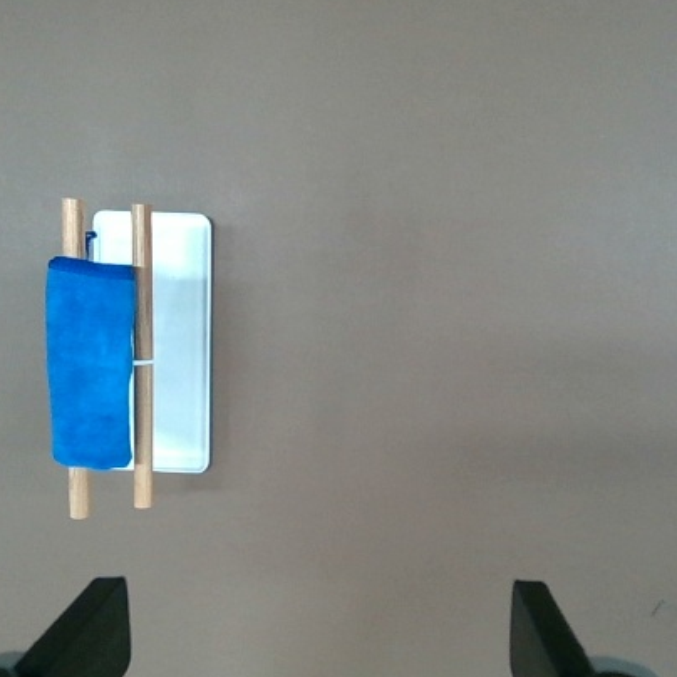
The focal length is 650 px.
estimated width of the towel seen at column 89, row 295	0.059 metres
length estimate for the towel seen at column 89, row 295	0.153 metres
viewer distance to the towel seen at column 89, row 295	0.461 metres
